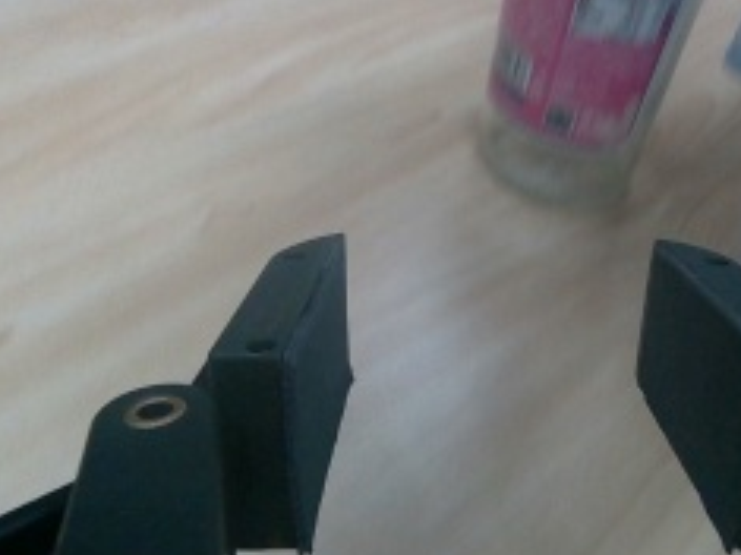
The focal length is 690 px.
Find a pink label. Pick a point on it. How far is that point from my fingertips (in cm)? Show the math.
Where the fingertips would meet: pixel (493, 317), depth ≈ 11.4 cm
Pink label: pixel (591, 11), depth ≈ 20.0 cm
Ahead = object depth − fingertip depth = 20.0 − 11.4 = 8.6 cm
Right of the fingertips ≈ 3.6 cm
Down from the fingertips ≈ -8.4 cm
Distance = √(ahead² + right² + down²) = √(8.6² + 3.6² + (-8.4)²) = 12.5 cm
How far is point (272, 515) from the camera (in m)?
0.081
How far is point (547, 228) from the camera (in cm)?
25.3
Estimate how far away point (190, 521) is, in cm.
5.6
